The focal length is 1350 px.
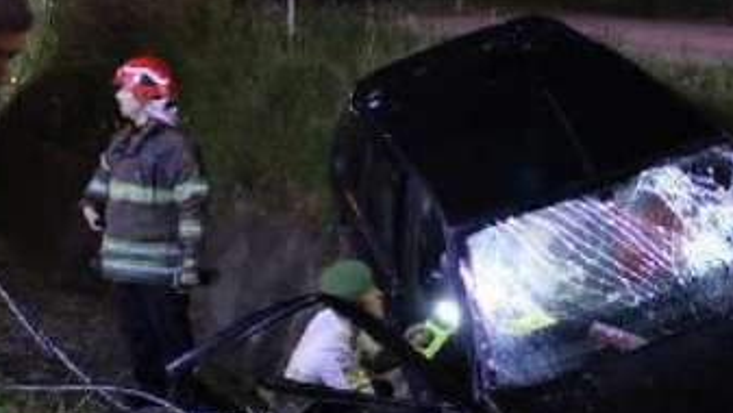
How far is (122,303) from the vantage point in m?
7.10

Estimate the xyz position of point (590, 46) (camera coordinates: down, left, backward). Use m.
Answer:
(-0.77, -1.07, -6.43)

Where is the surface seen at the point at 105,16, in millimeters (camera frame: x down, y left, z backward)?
(-1582, 2163, -11591)

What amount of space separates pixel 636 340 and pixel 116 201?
286 cm

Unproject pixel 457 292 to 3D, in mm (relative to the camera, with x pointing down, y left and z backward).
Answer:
(328, -349, -5145)

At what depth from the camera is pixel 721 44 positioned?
40.0 ft

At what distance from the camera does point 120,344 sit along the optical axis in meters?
8.99

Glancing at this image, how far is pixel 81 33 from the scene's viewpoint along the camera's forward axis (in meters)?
11.7

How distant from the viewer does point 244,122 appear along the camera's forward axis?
9.82 m

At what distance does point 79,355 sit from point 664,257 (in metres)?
4.64

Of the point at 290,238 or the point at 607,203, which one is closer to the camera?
the point at 607,203

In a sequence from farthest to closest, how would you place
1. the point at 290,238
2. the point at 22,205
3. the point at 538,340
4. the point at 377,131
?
the point at 22,205 → the point at 290,238 → the point at 377,131 → the point at 538,340

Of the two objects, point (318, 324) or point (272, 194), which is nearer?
point (318, 324)

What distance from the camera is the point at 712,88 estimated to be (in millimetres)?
8144

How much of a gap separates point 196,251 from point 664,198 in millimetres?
2401

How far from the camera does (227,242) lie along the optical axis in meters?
9.46

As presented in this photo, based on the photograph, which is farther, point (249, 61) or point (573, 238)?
point (249, 61)

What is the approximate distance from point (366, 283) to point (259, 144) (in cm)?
413

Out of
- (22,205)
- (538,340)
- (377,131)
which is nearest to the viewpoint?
(538,340)

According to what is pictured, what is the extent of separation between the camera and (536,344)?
16.3 feet

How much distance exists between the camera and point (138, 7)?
1128cm

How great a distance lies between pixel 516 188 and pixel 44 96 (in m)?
7.40

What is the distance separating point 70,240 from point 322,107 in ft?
9.05
